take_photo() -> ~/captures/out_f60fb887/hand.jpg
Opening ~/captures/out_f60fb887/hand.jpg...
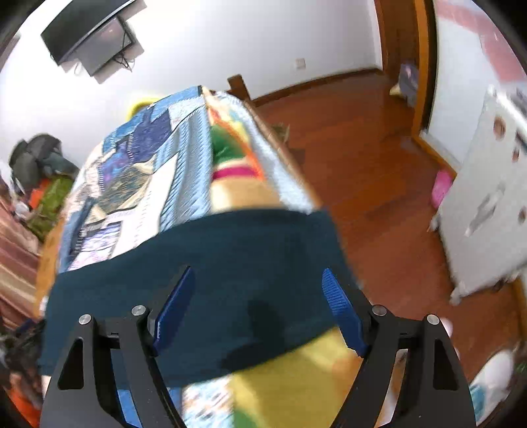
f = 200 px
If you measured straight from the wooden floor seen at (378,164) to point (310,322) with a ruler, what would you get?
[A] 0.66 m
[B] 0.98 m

B

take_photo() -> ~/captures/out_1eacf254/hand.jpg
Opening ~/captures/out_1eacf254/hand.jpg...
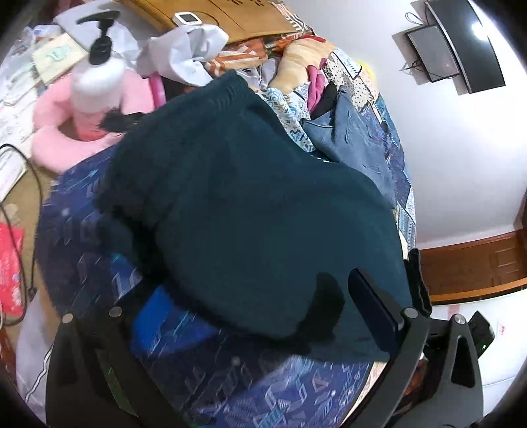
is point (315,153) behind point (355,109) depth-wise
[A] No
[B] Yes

A

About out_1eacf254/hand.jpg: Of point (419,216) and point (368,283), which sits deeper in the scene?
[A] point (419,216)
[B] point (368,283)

A

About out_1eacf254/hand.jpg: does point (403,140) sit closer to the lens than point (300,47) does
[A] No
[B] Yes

A

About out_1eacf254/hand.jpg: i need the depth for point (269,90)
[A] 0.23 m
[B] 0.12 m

A

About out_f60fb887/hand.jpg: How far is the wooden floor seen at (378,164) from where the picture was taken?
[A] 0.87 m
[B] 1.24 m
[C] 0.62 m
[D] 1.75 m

A

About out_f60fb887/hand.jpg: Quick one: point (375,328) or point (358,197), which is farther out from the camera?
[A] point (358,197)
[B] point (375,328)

A

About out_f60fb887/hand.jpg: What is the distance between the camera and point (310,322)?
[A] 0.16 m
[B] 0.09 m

A

